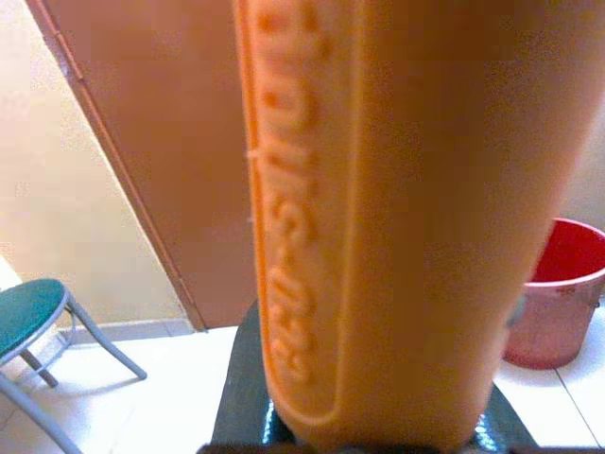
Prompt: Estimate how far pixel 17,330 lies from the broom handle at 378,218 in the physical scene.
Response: 111 centimetres.

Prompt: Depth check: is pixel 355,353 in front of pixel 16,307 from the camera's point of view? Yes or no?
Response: Yes.

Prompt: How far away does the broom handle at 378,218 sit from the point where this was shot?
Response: 5 centimetres.

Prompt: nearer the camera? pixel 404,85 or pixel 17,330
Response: Pixel 404,85.

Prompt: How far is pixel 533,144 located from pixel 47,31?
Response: 111 centimetres.

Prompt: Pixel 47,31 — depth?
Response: 86 centimetres.

